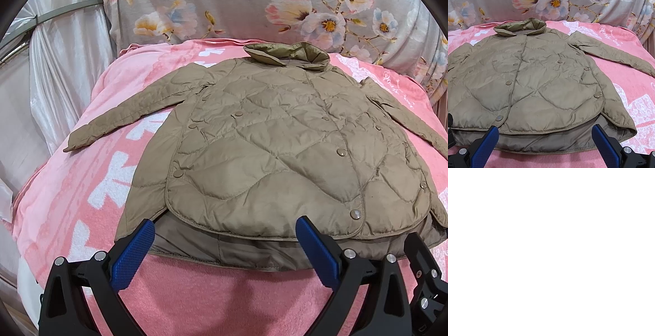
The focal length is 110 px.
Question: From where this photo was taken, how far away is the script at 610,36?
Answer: 66.9 cm

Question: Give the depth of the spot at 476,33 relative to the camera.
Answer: 57.5 cm

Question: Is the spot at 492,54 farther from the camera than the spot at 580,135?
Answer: Yes

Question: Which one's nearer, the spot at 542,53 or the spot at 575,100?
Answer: The spot at 575,100

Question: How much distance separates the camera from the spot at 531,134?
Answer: 15.6 cm

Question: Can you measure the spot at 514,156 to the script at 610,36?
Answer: 82.7 cm

